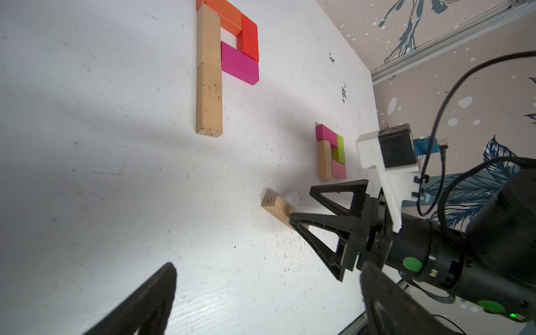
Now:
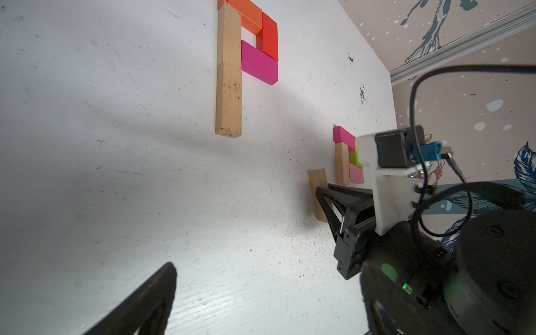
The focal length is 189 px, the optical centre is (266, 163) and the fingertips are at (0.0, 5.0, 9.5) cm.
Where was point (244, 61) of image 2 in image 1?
[224, 61]
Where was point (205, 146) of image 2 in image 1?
[185, 146]
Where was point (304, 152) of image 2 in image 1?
[287, 150]
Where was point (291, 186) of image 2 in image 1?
[275, 183]
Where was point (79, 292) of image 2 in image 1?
[58, 295]
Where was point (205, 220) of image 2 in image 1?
[187, 218]
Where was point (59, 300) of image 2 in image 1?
[36, 303]
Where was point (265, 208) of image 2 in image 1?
[248, 205]
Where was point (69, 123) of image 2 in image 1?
[41, 125]
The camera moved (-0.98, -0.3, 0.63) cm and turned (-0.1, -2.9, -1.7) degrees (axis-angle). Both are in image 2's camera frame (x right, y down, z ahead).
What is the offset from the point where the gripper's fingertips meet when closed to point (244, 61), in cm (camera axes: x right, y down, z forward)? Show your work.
Same point in image 1: (224, 61)
Lens distortion: small
With the camera's turn undone = (224, 61) rotated by (0.1, 2.9, 1.7) degrees = (237, 60)
Shift in x = 237 - 244 = -7 px, too small to triangulate
Estimated depth ≈ 22.9 cm
Right of the camera ≈ -2.7 cm
Down from the camera ≈ -11.7 cm
Offset = (right, down, depth) - fingertips = (-2.7, -11.7, 22.9) - (0.0, 5.0, 9.5) = (-2.7, -16.7, 13.4) cm
If I closed now, would that point be between the fingertips? no
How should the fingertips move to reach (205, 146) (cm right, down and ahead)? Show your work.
Same point in image 1: (185, 146)
Lens distortion: small
With the camera's turn undone = (185, 146) rotated by (0.1, 2.9, 1.7) degrees = (197, 144)
Shift in x = 197 - 205 = -8 px, too small to triangulate
Estimated depth ≈ 19.3 cm
Right of the camera ≈ -6.3 cm
Down from the camera ≈ -1.6 cm
Offset = (right, down, depth) - fingertips = (-6.3, -1.6, 19.3) - (0.0, 5.0, 9.5) = (-6.3, -6.6, 9.8) cm
If I closed now, would that point be between the fingertips? no
